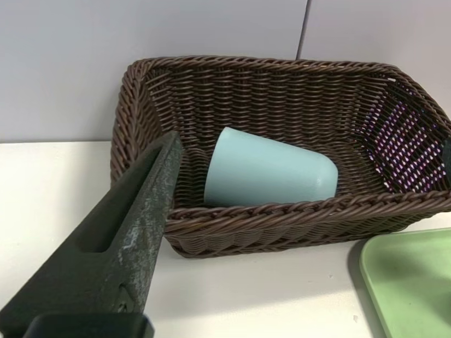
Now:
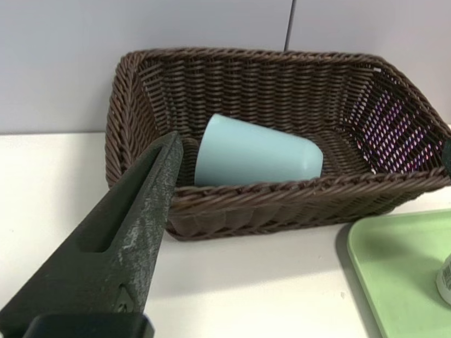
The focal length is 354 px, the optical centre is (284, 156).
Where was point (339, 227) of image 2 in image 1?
[351, 244]
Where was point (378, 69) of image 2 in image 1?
[392, 79]
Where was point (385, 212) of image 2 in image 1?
[399, 229]
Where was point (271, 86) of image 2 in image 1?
[282, 96]
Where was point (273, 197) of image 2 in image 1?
[285, 220]
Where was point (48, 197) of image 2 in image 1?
[51, 210]
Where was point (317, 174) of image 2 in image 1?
[332, 192]
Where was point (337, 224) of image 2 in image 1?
[349, 241]
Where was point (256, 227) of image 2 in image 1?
[265, 244]
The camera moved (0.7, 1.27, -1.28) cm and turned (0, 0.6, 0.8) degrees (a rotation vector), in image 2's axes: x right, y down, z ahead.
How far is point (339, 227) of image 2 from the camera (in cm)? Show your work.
Match in image 1: (351, 244)
Lens distortion: small
Without the rotation = (351, 244) rotated by (0, -0.6, -0.8) degrees = (348, 243)
Parallax in y = 243 - 227 = 16 px
Pixels from centre = 243 - 156 = 87 px
Depth = (focal length × move down - pixels from centre × move ahead) / parallax = (354 × 1.27 - 87 × (-1.28)) / 16 = (449.58 - (-111.36)) / 16 = 560.94 / 16 = 35.1 cm
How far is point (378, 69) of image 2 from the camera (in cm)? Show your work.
Match in image 1: (392, 79)
Lens distortion: small
Without the rotation = (392, 79) rotated by (0, -0.6, -0.8) degrees = (387, 78)
Parallax in x = 387 - 378 = 9 px, too small to triangulate
Estimated depth ≈ 41.1 cm
